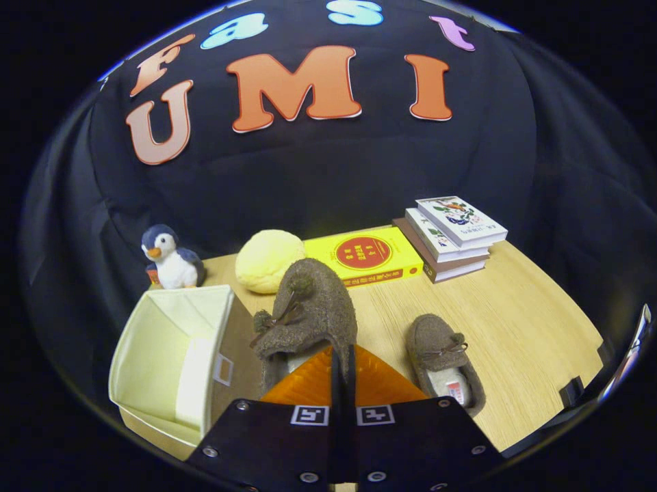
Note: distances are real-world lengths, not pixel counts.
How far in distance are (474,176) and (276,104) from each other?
71.2 cm

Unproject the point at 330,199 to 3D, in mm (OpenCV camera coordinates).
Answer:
(6, -164, 671)

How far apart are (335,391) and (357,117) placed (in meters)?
0.666

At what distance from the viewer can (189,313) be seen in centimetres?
30.9

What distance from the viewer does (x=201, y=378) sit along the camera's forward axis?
0.940 ft

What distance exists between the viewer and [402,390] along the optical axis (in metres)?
0.077

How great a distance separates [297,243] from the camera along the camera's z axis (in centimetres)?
48.6

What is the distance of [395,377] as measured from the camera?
0.293ft

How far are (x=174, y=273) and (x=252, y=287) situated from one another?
22.8cm

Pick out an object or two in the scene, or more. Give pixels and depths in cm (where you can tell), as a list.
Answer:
- yellow book (372, 256): 49.7 cm
- yellow round plush (268, 260): 43.2 cm
- penguin toy (172, 258): 46.1 cm
- cream storage box (174, 354): 30.2 cm
- brown slipper (310, 311)
- wooden table (516, 321): 30.3 cm

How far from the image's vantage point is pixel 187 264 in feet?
1.607

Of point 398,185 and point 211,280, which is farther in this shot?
point 398,185

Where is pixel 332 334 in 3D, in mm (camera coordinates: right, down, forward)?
(2, 63, 130)

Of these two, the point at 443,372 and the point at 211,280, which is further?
the point at 211,280

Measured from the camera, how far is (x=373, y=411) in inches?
2.30

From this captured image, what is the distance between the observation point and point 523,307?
32.7 centimetres

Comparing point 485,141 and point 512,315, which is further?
point 485,141

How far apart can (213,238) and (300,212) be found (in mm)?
327
